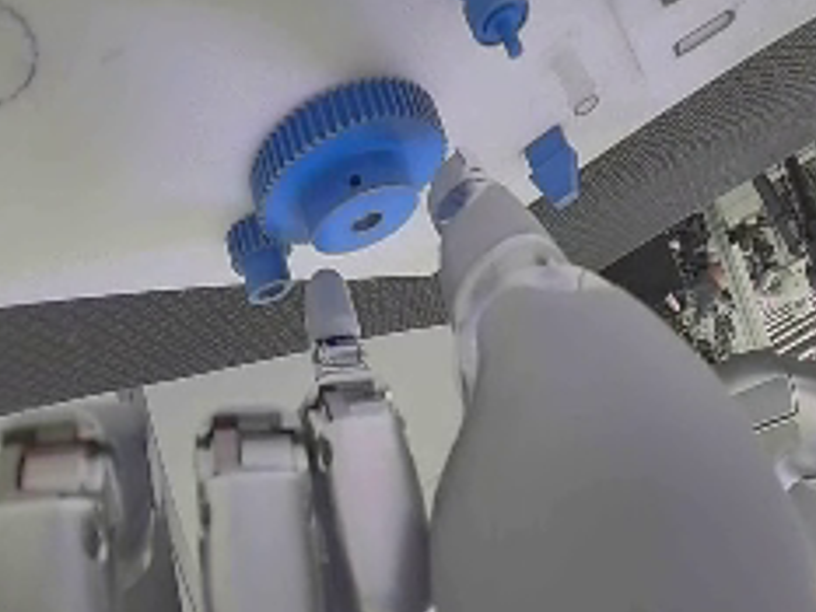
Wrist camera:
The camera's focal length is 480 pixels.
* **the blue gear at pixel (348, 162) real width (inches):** 2.2
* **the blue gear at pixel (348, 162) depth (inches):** 4.9
